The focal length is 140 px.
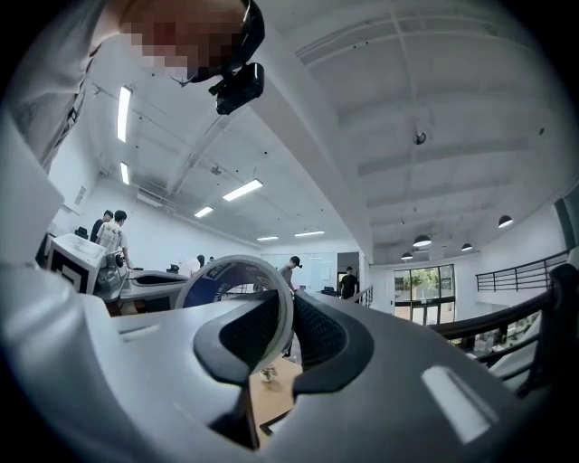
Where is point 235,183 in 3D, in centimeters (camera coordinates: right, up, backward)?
(-154.1, 127.9, -374.6)

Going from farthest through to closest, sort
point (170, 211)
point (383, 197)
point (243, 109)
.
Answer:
1. point (170, 211)
2. point (383, 197)
3. point (243, 109)

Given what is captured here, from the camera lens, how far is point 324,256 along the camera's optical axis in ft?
18.623

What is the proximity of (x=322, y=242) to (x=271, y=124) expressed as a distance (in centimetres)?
562.6

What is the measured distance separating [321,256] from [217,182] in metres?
4.851

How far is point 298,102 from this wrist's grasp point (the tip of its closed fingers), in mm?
1091

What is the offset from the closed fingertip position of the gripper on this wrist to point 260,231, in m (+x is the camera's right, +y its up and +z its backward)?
(-1.492, -0.215, -7.005)

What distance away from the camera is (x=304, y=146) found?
902mm

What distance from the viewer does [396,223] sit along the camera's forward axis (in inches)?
186.46

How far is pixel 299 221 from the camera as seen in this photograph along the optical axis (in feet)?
19.307

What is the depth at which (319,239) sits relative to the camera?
19.958ft

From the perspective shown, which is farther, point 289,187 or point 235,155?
point 289,187

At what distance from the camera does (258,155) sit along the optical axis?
111.28 inches

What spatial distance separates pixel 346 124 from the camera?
1.978m

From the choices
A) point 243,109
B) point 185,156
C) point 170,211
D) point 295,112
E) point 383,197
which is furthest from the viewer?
point 170,211

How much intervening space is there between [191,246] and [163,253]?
3.785 feet

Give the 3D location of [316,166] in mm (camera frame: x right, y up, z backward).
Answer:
(234, 508, -1089)

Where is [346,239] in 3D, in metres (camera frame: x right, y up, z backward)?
(2.421, -0.519, -5.483)

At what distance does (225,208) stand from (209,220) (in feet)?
3.367

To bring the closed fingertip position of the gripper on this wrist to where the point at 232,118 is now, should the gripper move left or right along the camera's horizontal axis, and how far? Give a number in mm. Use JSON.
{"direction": "left", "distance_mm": 927}

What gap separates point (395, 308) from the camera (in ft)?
18.137

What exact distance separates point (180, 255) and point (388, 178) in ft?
24.332

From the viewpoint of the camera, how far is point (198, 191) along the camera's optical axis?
419.9 cm

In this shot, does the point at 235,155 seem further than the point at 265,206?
No

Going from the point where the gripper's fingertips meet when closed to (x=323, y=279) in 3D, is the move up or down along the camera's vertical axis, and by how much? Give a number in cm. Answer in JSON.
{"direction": "down", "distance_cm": 211.5}

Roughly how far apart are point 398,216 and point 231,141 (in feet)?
19.095
